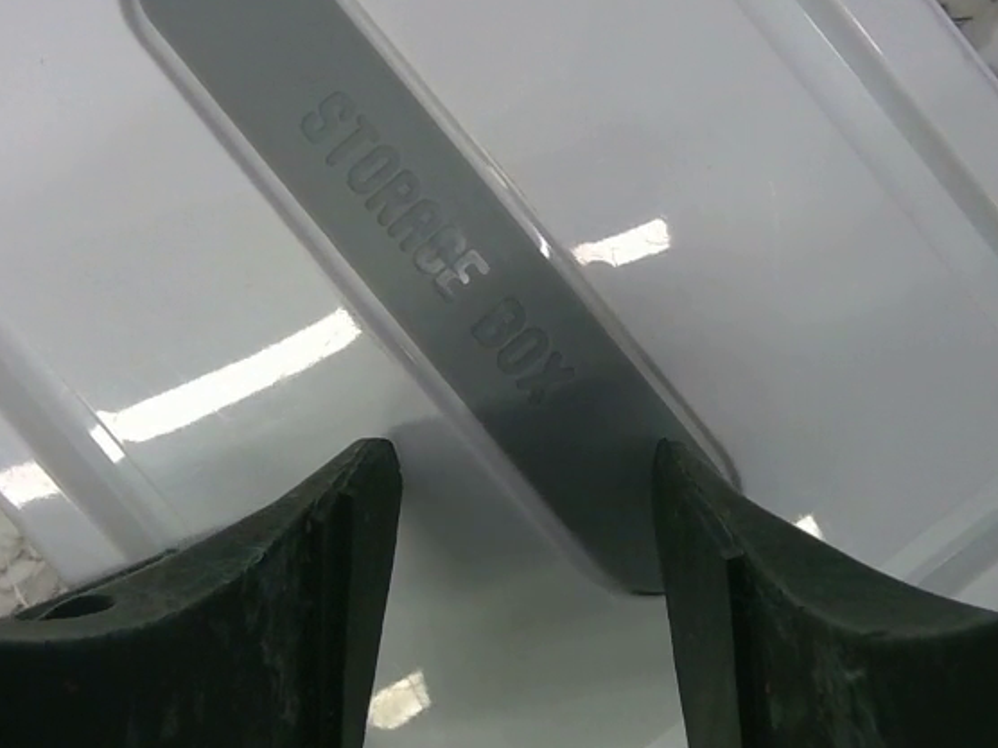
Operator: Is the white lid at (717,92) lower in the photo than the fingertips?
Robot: no
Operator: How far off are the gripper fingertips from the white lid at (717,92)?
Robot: 7.9 centimeters
